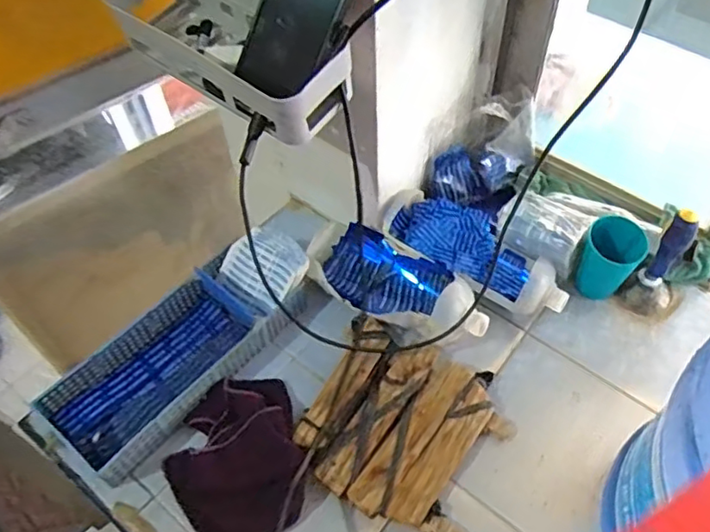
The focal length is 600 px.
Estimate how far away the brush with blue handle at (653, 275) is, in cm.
70.2
